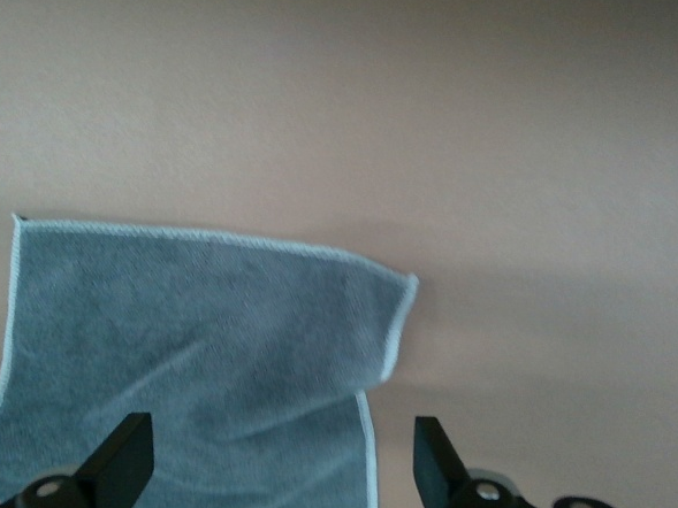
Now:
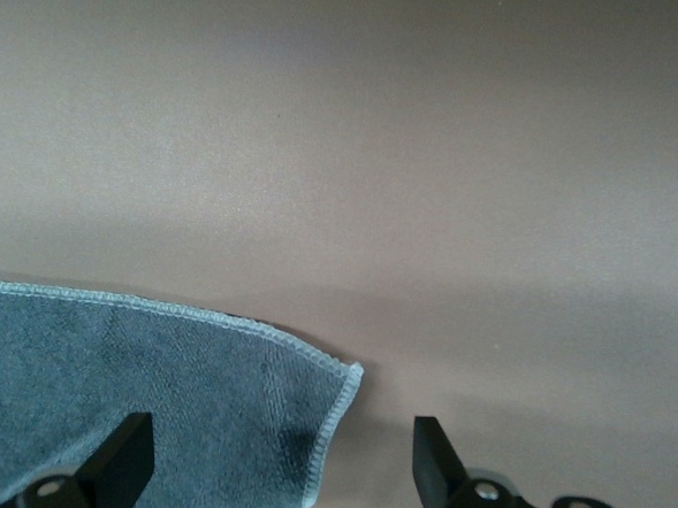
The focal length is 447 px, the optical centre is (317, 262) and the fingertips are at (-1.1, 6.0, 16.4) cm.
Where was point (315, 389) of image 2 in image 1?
[385, 295]
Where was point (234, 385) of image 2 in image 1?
[313, 299]
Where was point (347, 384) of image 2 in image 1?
[408, 291]
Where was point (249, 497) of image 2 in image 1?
[341, 375]
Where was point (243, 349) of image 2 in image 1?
[321, 271]
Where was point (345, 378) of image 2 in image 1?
[407, 287]
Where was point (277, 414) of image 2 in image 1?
[359, 314]
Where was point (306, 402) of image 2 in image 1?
[378, 305]
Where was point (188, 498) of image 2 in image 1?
[281, 386]
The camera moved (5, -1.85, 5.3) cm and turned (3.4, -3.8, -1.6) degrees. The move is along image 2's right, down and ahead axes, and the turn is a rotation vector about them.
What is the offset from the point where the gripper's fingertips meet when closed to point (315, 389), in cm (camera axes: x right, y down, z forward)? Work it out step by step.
Match in image 1: (385, 295)
Lens distortion: small
With the camera's turn undone = (385, 295) rotated by (-3.4, 3.8, 1.6) degrees = (415, 325)
Shift in x = 415 − 315 = 100 px
Pixels from centre = 415 − 317 = 98 px
Depth = (focal length × move right − pixels from centre × move ahead) ÷ shift = (447 × 5 − 98 × 5.3) ÷ 100 = (2235 − 519.4) ÷ 100 = 1715.6 ÷ 100 = 17.2 cm
Right of the camera = (x − centre x) × depth ÷ focal length = (315 − 317) × 17.2 ÷ 447 = -0.1 cm
Down from the camera = (y − centre y) × depth ÷ focal length = (389 − 262) × 17.2 ÷ 447 = 4.9 cm
Offset = (right, down, depth) − fingertips = (-0.1, 4.9, 17.2) − (-1.1, 6.0, 16.4) = (1.0, -1.1, 0.8) cm
Is that point where the fingertips would close? maybe
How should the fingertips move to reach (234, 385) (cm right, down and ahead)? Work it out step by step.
Match in image 1: (313, 299)
Lens distortion: small
With the camera's turn undone = (313, 299) rotated by (-3.4, 3.8, 1.6) degrees = (341, 326)
Shift in x = 341 − 234 = 107 px
Pixels from centre = 341 − 317 = 24 px
Depth = (focal length × move right − pixels from centre × move ahead) ÷ shift = (447 × 5 − 24 × 5.3) ÷ 107 = (2235 − 127.2) ÷ 107 = 2107.8 ÷ 107 = 19.7 cm
Right of the camera = (x − centre x) × depth ÷ focal length = (234 − 317) × 19.7 ÷ 447 = -3.7 cm
Down from the camera = (y − centre y) × depth ÷ focal length = (385 − 262) × 19.7 ÷ 447 = 5.4 cm
Offset = (right, down, depth) − fingertips = (-3.7, 5.4, 19.7) − (-1.1, 6.0, 16.4) = (-2.6, -0.6, 3.3) cm
Is that point where the fingertips would close? no
